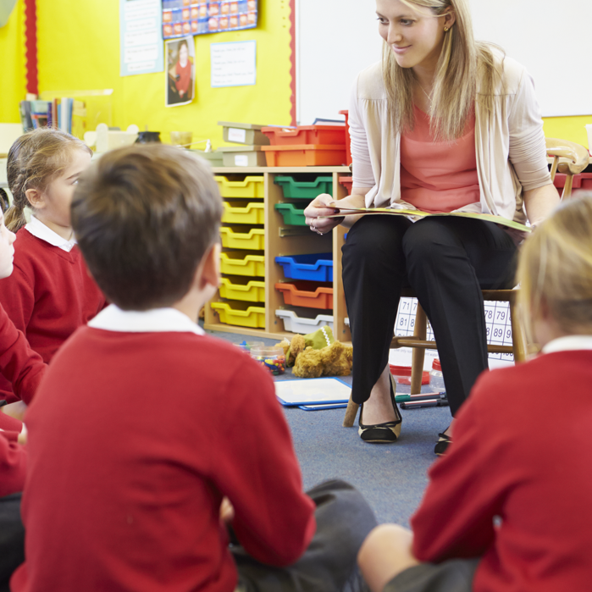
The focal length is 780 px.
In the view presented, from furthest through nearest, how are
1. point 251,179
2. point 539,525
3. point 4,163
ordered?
1. point 4,163
2. point 251,179
3. point 539,525

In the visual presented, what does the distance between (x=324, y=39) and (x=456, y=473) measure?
2865mm

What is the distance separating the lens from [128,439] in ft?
2.23

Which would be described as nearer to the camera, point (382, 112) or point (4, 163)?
point (382, 112)

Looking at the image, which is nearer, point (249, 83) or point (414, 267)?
point (414, 267)

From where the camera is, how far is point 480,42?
5.53ft

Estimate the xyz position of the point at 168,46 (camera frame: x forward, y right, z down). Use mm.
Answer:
(3870, -634, -1247)

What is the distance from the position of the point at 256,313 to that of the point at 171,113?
1337 millimetres

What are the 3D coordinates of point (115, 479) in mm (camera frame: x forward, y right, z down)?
(680, -157, 160)

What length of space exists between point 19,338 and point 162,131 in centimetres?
273

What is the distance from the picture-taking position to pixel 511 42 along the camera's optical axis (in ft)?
8.95

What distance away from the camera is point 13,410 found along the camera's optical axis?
58.9 inches

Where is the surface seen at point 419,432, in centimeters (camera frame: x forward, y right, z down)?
(181, 29, 32)

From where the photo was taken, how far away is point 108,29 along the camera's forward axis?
4.16 metres

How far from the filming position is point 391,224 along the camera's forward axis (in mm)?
1633

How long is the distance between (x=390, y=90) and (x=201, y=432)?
4.04ft

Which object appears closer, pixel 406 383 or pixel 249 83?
pixel 406 383

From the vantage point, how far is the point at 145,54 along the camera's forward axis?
3.98 metres

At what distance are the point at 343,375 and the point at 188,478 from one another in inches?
68.5

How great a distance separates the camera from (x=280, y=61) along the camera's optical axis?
11.3 ft

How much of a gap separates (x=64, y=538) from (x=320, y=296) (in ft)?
7.43

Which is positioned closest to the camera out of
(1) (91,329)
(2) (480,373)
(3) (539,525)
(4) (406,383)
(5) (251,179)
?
(3) (539,525)

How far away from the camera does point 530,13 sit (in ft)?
8.76
